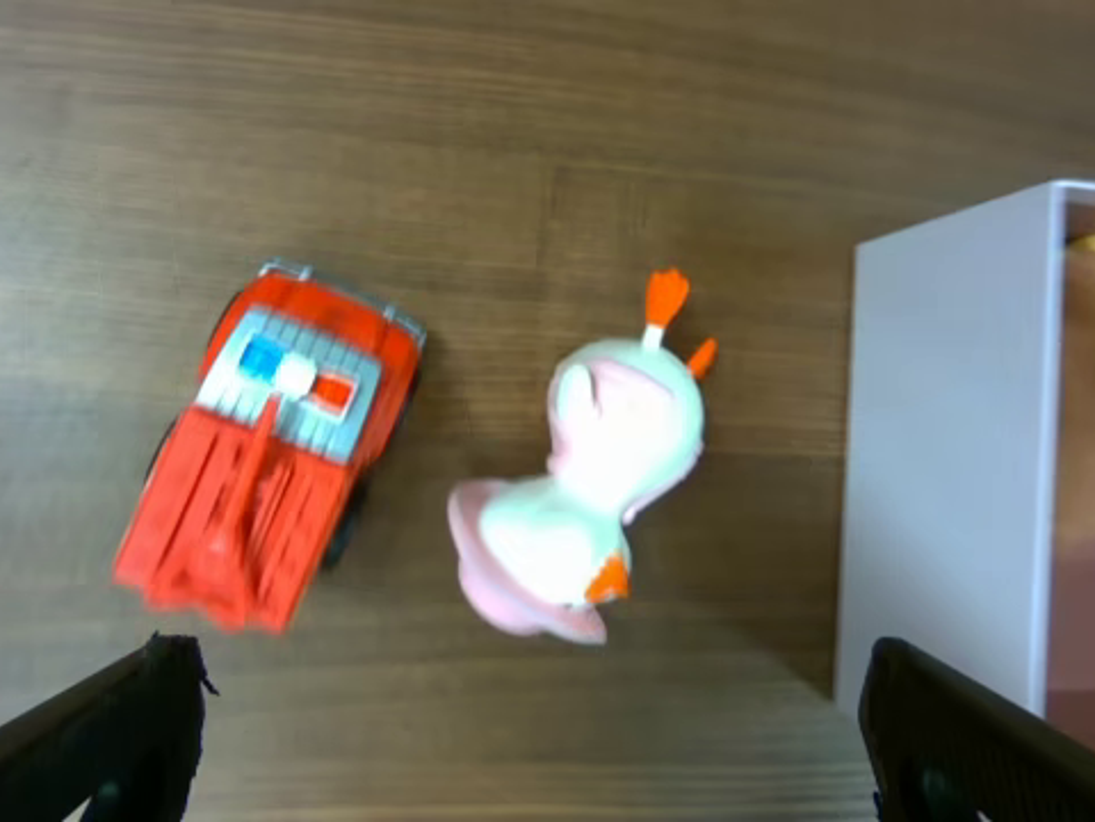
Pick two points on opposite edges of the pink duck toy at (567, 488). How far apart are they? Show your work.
Actual size ≈ 12.8 cm
Endpoints: (497, 627), (677, 273)
Size in the image = √((677 − 497)² + (627 − 273)²) = 397 px
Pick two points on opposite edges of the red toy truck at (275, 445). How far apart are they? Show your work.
Actual size ≈ 9.4 cm
Endpoints: (199, 608), (348, 292)
Size in the image = √((348 − 199)² + (608 − 292)²) = 349 px
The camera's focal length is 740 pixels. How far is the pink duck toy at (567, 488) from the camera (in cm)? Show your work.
Distance = focal length × actual size ÷ size in the image = 740 × 12.8 ÷ 397 = 23.9 cm
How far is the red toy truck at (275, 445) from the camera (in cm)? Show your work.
Distance = focal length × actual size ÷ size in the image = 740 × 9.4 ÷ 349 = 19.9 cm
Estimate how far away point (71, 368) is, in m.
0.24
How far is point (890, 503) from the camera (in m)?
0.27
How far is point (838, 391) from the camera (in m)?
0.30
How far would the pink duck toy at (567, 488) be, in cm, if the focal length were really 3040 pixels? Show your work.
Distance = focal length × actual size ÷ size in the image = 3040 × 12.8 ÷ 397 = 98.0 cm
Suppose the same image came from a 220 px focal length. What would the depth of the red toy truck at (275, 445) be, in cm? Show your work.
Distance = focal length × actual size ÷ size in the image = 220 × 9.4 ÷ 349 = 5.9 cm
